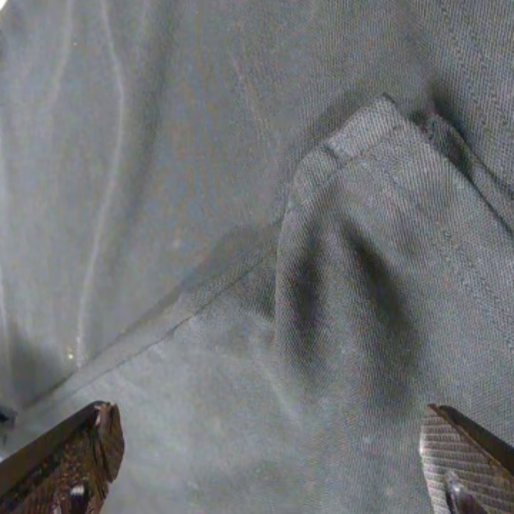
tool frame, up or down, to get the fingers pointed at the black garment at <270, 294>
Down.
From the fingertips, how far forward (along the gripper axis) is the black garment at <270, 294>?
Approx. 97 millimetres.
